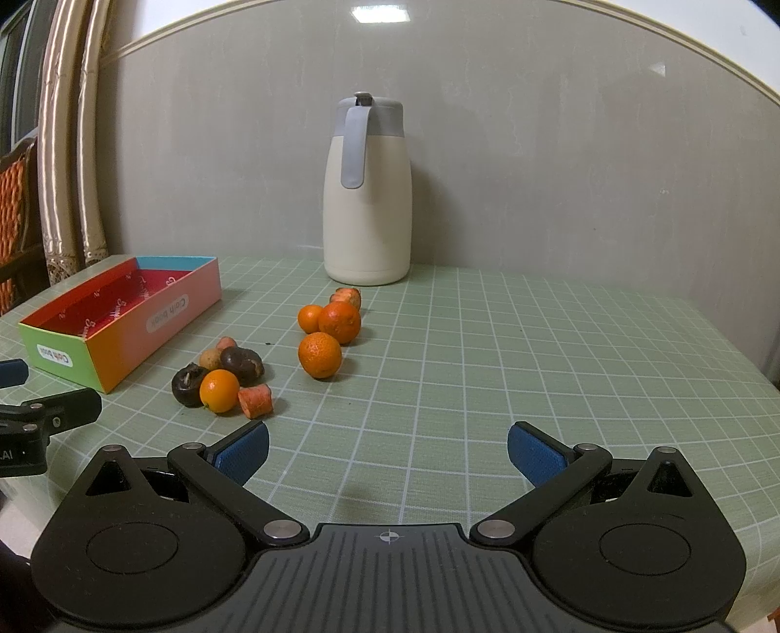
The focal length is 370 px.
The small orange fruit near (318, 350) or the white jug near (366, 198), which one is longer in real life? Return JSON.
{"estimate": "white jug"}
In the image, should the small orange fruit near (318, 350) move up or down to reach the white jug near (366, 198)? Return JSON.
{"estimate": "up"}
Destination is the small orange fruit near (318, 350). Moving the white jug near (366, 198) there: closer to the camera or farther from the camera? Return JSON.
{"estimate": "closer"}
